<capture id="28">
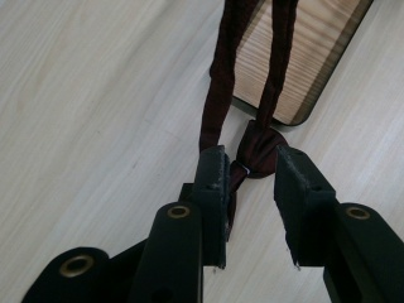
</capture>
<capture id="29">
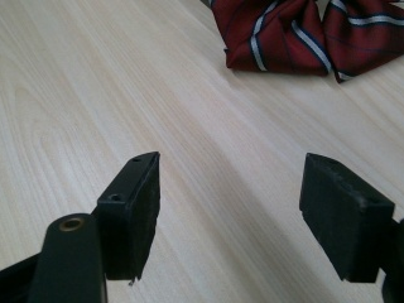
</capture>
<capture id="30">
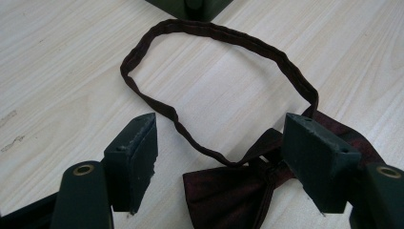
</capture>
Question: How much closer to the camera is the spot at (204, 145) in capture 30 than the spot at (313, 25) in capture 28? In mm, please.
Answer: 118 millimetres

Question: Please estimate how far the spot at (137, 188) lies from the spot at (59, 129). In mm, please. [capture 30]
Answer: 126 millimetres

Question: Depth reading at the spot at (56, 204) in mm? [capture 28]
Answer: 288 millimetres

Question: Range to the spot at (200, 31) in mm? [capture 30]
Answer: 194 millimetres

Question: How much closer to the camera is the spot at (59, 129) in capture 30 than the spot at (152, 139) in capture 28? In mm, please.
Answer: 121 millimetres

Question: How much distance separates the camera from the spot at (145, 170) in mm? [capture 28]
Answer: 281 millimetres

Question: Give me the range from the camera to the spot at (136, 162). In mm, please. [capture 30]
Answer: 77 millimetres

